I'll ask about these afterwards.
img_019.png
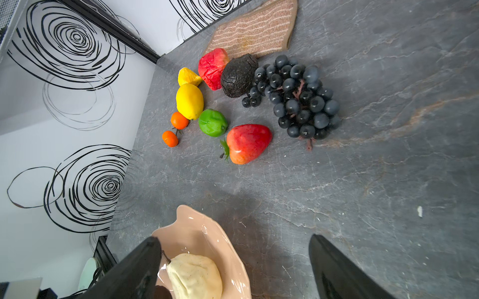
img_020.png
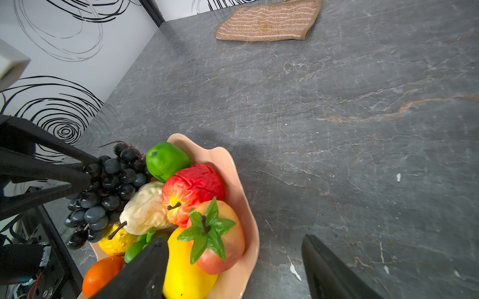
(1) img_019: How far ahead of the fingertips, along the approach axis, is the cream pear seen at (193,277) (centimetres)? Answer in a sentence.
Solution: Projected onto the approach axis, the distance from the fingertips to the cream pear seen at (193,277) comes to 6.9cm.
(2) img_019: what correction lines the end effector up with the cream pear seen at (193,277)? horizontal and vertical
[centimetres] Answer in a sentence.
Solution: Pointing the fingers straight at the cream pear seen at (193,277) calls for a shift of 5.4cm left and 16.4cm down.
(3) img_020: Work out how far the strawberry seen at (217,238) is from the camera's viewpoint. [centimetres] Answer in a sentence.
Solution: The distance from the camera to the strawberry seen at (217,238) is 13.9cm.
